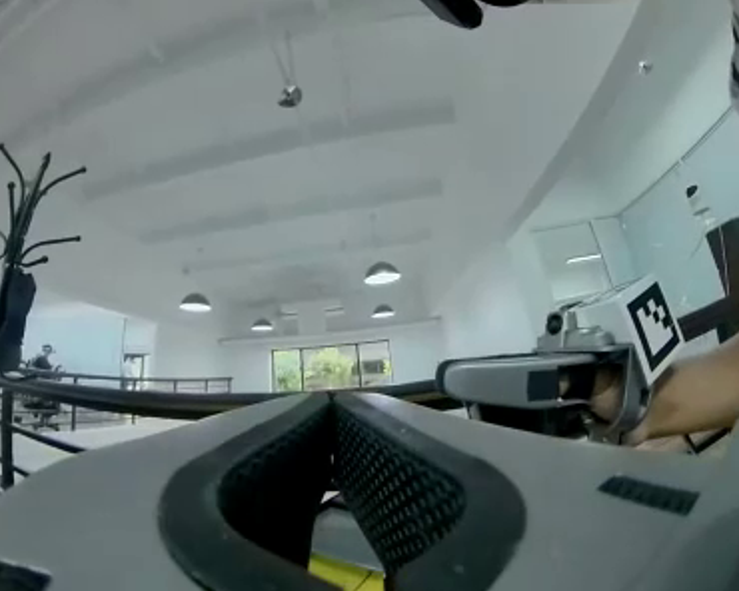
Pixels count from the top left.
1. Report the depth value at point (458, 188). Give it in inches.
Around 192 in.
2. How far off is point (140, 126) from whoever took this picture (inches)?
106 in, roughly.
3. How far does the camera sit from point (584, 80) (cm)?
The camera is 151 cm from point (584, 80).
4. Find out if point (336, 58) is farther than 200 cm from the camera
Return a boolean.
True
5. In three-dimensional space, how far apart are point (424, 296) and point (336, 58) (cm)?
Estimated: 617 cm.
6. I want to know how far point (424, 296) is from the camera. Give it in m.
Looks like 7.86 m.
